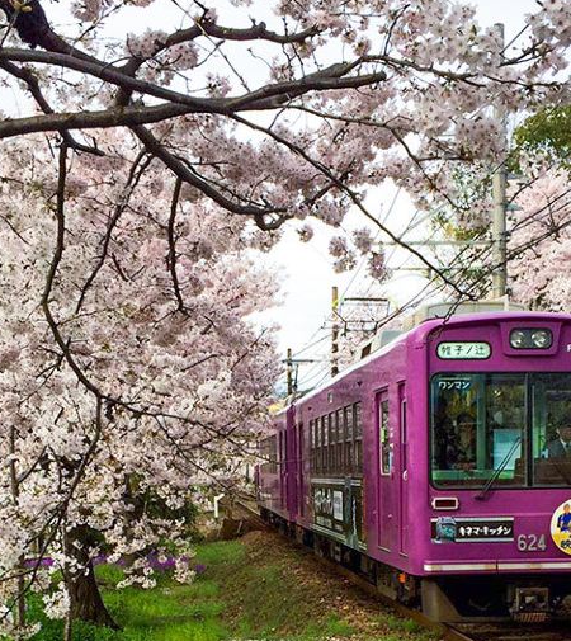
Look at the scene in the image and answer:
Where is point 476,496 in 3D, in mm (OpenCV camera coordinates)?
(1595, 1473, 9567)

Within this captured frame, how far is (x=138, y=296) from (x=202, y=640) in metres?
3.40

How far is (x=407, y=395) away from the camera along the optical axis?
9.88m

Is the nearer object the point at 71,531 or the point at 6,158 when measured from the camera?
the point at 6,158

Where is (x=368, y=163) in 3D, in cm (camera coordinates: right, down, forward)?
(58, -109, 797)

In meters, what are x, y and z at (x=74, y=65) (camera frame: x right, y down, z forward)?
(-0.85, -1.03, 4.66)

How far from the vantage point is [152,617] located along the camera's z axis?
1502cm

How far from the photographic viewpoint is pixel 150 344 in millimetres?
11282

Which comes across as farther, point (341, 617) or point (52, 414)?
point (341, 617)

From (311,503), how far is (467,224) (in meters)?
11.8

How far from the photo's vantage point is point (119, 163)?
878cm

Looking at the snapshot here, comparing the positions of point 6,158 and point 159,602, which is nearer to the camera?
point 6,158

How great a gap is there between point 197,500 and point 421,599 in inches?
230

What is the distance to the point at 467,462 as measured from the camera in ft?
31.7

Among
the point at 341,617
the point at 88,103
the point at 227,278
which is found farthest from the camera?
the point at 227,278

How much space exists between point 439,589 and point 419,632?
627mm

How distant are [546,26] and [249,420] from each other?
17.6m

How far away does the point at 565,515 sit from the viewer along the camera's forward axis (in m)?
9.68

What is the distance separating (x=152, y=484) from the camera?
507 inches

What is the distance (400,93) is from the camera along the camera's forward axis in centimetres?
534

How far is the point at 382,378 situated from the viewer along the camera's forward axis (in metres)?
11.1

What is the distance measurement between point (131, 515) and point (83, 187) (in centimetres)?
639

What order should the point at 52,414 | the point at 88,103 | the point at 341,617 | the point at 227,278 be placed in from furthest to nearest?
the point at 227,278
the point at 341,617
the point at 52,414
the point at 88,103
